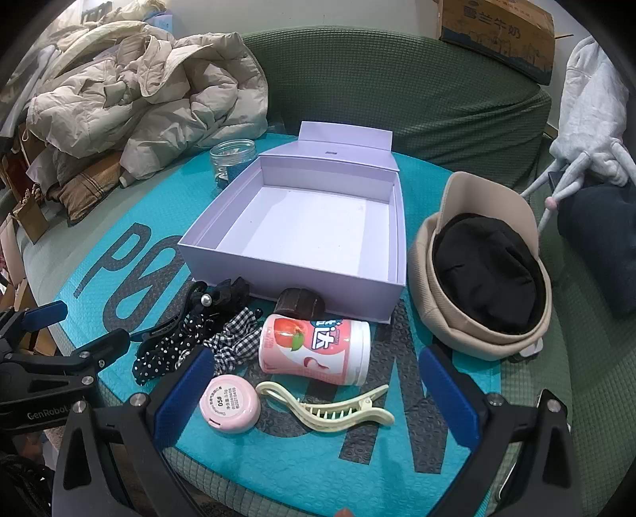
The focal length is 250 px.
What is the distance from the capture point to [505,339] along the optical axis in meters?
0.172

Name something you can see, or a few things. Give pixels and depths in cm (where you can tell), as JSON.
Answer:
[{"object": "clear jar", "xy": [233, 160]}, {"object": "polka-dot scrunchie", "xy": [167, 350]}, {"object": "brown clip", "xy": [300, 304], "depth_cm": 20.8}, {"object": "black pearl bow", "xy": [214, 298], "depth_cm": 21.7}, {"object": "cardboard box", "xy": [501, 31]}, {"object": "pink peach canister", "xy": [318, 350], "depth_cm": 17.6}]

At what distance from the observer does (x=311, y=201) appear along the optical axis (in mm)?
366

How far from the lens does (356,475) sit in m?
0.140

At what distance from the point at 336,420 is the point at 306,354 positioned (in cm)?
5.8

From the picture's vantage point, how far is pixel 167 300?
24.9 cm

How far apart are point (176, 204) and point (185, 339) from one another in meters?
0.276

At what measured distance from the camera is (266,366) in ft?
0.587

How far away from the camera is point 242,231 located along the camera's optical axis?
1.038 feet

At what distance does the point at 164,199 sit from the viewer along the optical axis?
0.377 m

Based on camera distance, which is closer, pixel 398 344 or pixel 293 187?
pixel 398 344

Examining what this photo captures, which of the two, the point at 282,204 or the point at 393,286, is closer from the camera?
the point at 393,286

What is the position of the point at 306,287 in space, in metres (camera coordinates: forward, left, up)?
(0.219, 0.006, -0.016)

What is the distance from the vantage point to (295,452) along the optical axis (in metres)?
0.150

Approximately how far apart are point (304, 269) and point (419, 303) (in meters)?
0.119

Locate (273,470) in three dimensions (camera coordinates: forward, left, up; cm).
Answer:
(13.9, 3.0, -15.4)

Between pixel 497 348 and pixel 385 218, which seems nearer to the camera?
pixel 497 348
